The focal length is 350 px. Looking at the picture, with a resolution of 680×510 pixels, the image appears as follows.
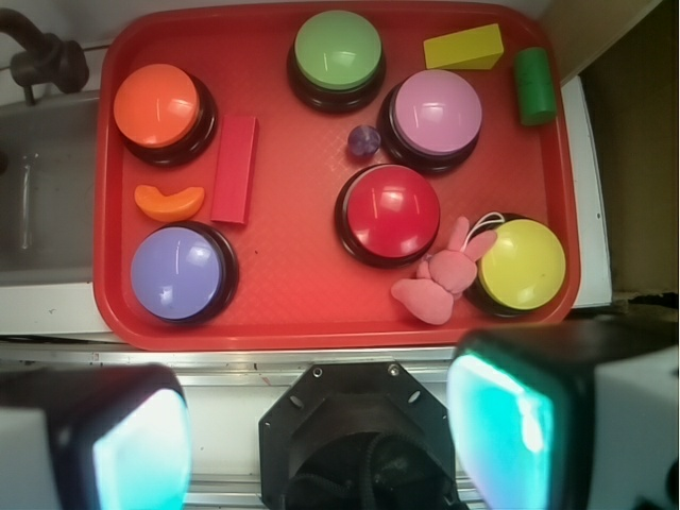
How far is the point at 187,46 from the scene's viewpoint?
32.4 centimetres

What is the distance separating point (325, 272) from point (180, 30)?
0.269m

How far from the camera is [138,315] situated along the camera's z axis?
300 mm

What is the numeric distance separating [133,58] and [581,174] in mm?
449

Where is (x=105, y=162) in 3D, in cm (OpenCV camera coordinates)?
(-19.0, -8.6, 29.7)

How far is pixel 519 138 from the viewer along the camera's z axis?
1.048 feet

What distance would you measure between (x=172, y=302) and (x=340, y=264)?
141mm

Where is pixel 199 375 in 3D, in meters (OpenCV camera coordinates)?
(-0.105, 0.098, 0.293)

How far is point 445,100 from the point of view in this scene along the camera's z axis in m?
0.288

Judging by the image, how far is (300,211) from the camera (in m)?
0.312

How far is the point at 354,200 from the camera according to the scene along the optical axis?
28.5 cm

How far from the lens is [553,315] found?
291 mm

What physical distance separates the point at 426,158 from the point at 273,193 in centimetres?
13.6

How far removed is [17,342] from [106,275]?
12.5 centimetres

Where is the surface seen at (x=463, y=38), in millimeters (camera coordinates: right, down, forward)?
(128, -201, 305)

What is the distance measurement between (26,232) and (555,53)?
21.15 inches

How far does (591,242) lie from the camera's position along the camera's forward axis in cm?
32.1

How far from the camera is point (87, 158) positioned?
323 mm
